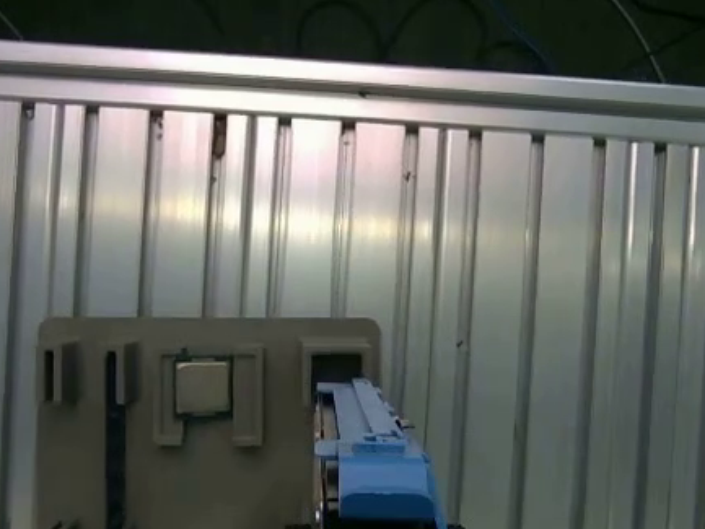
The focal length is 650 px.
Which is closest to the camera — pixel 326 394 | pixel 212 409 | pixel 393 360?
pixel 326 394

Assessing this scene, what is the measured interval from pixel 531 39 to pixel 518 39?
2.6cm

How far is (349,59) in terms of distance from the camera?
127.3cm

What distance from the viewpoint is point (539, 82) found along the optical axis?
0.416 meters

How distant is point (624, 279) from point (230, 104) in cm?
27.1

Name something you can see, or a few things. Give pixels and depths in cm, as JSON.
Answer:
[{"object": "holder", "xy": [202, 476], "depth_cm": 38.0}]

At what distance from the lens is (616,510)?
0.402 metres

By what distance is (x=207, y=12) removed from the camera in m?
1.265

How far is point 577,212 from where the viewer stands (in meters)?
0.414

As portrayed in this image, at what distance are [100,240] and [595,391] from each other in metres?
0.323

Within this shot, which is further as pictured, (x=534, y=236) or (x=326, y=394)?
(x=534, y=236)

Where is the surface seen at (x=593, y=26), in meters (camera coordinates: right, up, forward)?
(0.470, 0.463, 1.303)

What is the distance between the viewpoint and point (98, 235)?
0.394m

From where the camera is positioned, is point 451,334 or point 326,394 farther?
point 451,334

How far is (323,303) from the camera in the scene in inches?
15.71

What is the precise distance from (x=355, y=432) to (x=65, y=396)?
10.17 inches

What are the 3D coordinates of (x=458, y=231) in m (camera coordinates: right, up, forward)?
(0.066, 0.020, 0.409)

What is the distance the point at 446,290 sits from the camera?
0.406 meters
